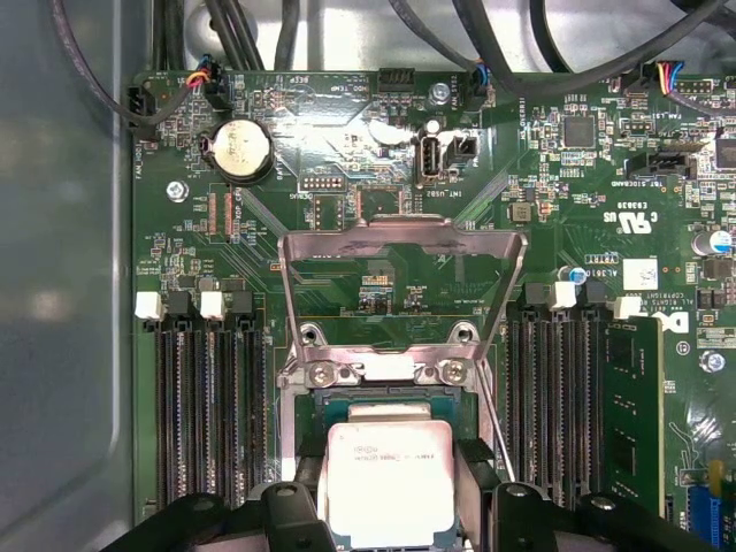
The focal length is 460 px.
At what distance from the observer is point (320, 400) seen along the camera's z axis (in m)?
0.160

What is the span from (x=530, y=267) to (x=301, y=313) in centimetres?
8.6

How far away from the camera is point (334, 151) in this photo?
0.166 metres

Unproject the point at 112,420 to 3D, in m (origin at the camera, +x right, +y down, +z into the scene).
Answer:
(-0.087, 0.047, 0.153)

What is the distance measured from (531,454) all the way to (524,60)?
15.3cm

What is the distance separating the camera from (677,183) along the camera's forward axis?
0.558ft

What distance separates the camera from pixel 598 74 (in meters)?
0.163

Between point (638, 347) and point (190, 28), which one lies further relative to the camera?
point (190, 28)

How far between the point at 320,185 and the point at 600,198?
105 millimetres

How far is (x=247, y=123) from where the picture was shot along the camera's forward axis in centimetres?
15.9

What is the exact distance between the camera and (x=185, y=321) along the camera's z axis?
0.152 meters

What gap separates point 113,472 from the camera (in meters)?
0.153

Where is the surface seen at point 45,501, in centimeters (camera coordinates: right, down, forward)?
(-8.6, 5.9, 12.0)

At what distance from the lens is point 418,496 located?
0.472ft

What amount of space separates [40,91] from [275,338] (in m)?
0.100

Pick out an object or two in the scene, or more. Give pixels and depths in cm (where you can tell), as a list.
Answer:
- load plate [397, 246]
- memory module [633, 415]: 14.5 cm
